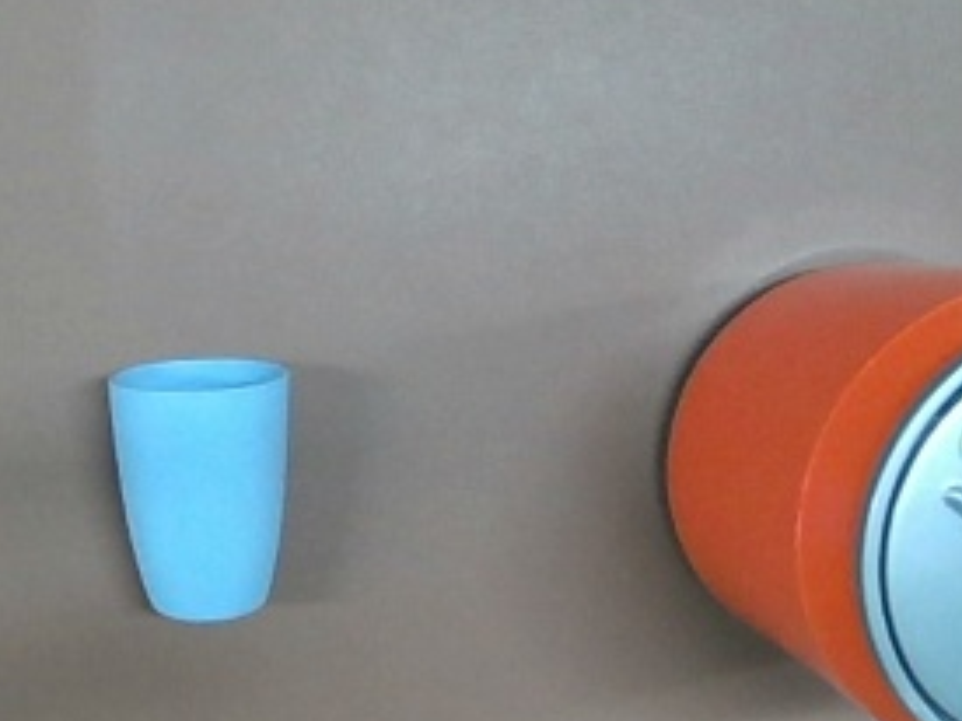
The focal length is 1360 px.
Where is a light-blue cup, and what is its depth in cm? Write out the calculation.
Position in the image: (204, 425)
Edges: (120, 490), (285, 490)
Apparent size = 285 − 120 = 165 px
Physical size ≈ 7.1 cm
Depth = focal length × physical size / apparent size = 1360 × 7.1 / 165 = 58.5 cm
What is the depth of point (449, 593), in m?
0.65
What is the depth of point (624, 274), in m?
0.62
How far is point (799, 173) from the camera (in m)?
0.62
